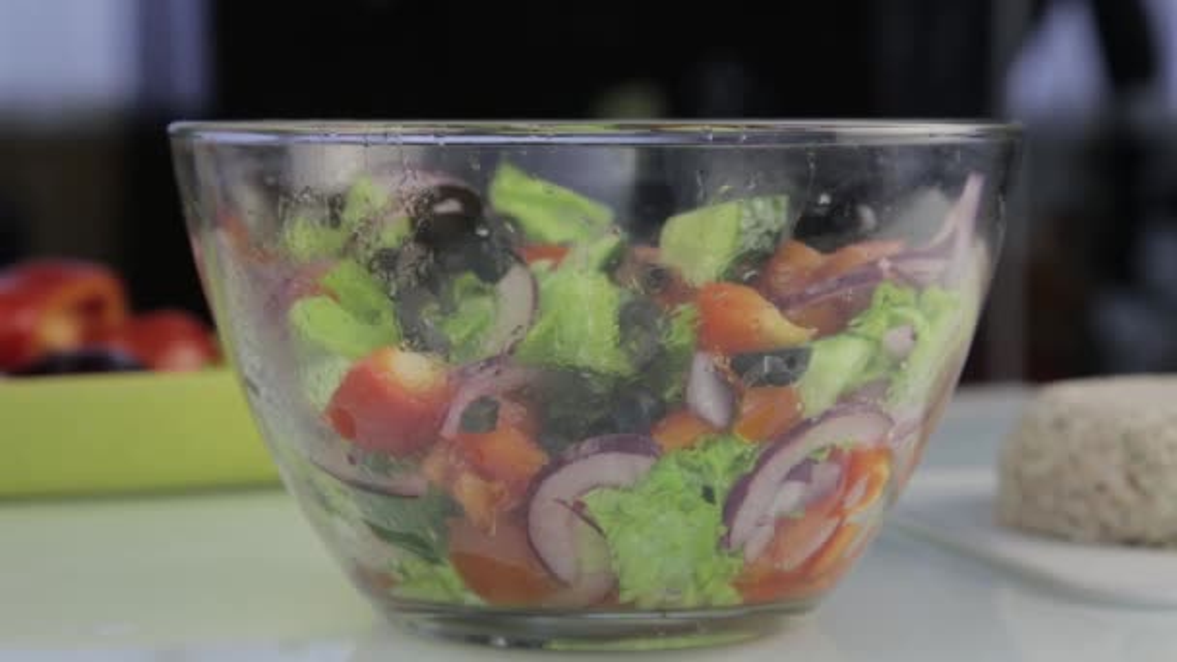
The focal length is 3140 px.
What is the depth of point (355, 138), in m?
0.814
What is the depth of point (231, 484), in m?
1.167
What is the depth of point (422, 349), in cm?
81.4
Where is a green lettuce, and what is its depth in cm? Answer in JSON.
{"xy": [674, 527], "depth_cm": 81.9}
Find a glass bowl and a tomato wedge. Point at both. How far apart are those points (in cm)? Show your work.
Glass bowl: pixel (595, 355), depth: about 80.2 cm
Tomato wedge: pixel (392, 401), depth: about 82.3 cm
Offset across the image: about 5.5 cm
Depth offset = 82.3 - 80.2 = 2.1 cm
Total distance = sqrt(offset across the image^2 + depth offset^2) = sqrt(5.5^2 + 2.1^2) = 5.9 cm
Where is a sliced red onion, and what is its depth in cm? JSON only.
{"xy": [784, 459], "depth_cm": 82.5}
